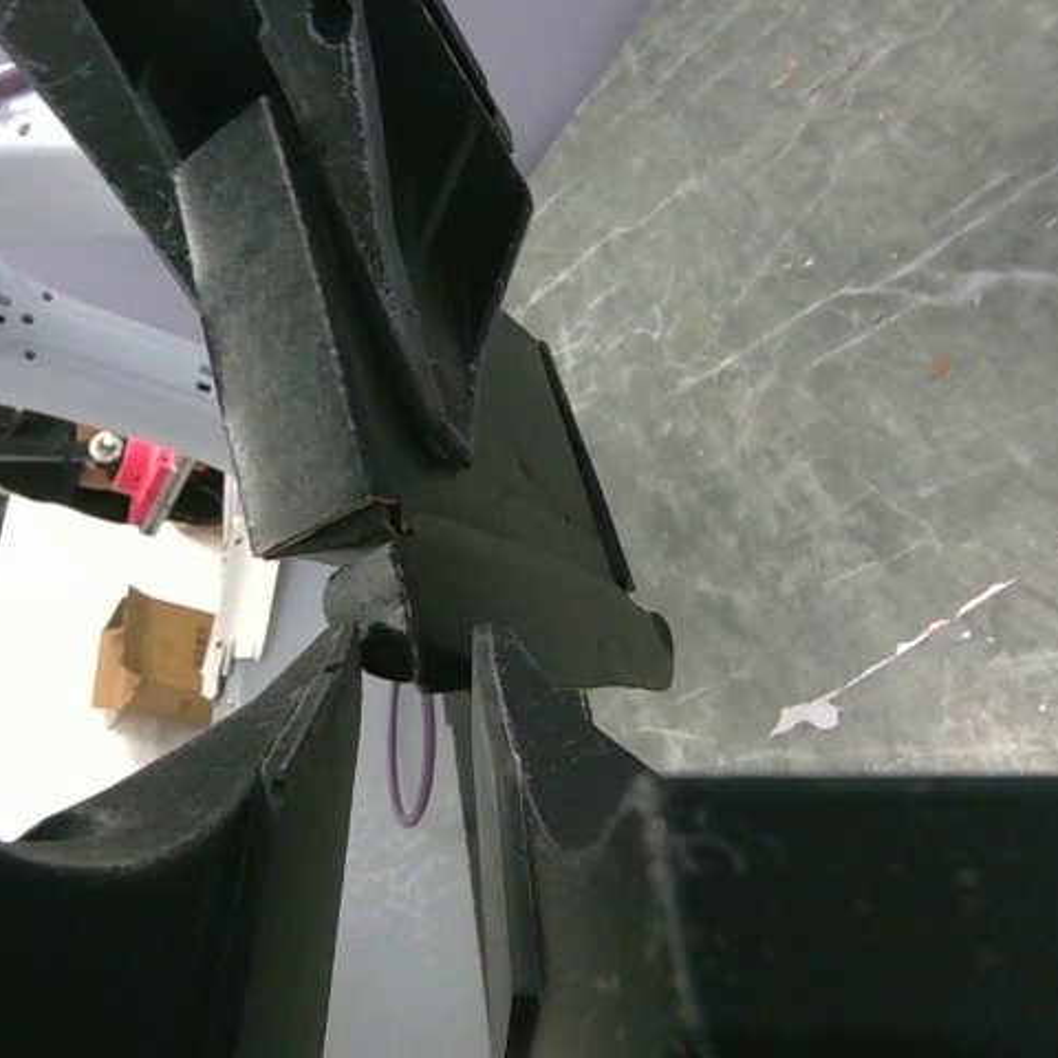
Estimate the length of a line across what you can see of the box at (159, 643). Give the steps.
Physical span ≈ 34.1 cm
Edges: (151, 715), (164, 603)
Span in pixels = √((164 - 151)² + (715 - 603)²) = 113 px
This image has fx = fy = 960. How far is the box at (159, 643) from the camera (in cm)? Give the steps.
Depth = focal length · physical span / span in pixels = 960 · 34.1 / 113 = 289.7 cm
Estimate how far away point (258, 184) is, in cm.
17.3
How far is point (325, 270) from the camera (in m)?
0.166
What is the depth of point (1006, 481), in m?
0.336
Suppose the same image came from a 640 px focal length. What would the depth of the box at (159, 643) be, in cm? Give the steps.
Depth = focal length · physical span / span in pixels = 640 · 34.1 / 113 = 193.1 cm
